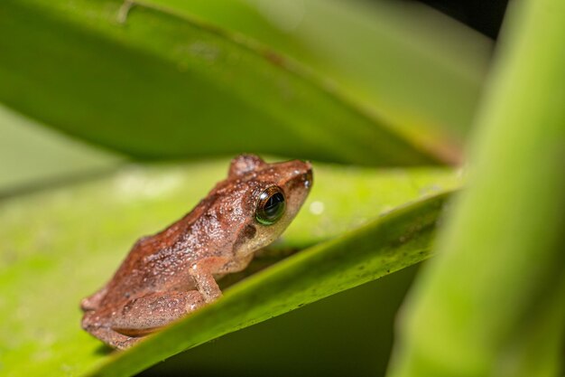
* **range to the frog located at (x=198, y=251):** 0.096 m.
* **line length the spot at pixel (x=52, y=110) to the frog located at (x=198, y=251):** 0.021 m.
* **the spot at pixel (x=412, y=110) range from camera:** 0.121 m.
